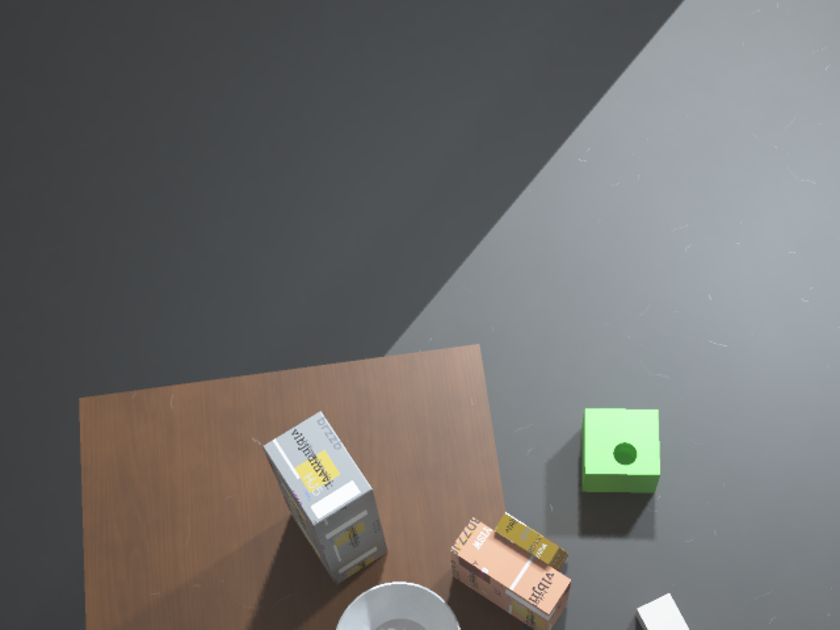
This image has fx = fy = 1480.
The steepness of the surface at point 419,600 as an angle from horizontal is 57 deg.
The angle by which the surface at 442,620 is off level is 57 deg.
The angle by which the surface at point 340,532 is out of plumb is 0 deg.
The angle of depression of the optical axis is 65 deg.
